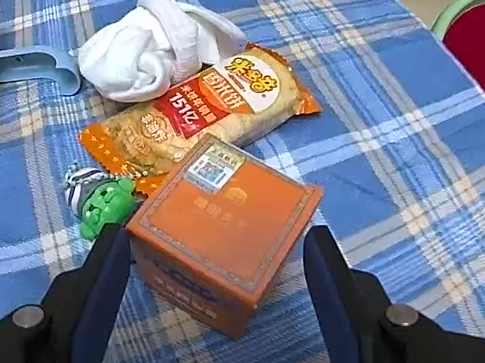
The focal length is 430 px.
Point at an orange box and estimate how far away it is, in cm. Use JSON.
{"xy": [224, 221], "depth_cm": 11.9}
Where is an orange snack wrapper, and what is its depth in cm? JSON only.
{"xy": [240, 99], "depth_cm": 18.7}
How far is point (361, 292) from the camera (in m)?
0.087
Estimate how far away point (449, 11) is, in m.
0.313
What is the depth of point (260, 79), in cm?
19.5
